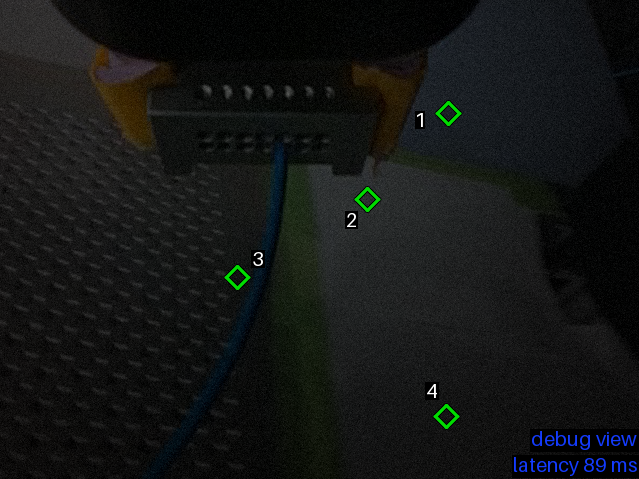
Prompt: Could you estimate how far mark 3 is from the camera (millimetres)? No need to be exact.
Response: 470 mm

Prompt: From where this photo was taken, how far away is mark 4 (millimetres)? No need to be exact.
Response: 473 mm

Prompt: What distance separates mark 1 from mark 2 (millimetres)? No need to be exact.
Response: 217 mm

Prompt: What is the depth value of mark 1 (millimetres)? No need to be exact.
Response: 752 mm

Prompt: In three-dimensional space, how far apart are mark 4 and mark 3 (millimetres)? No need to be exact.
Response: 180 mm

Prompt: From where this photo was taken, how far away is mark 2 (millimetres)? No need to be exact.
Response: 595 mm

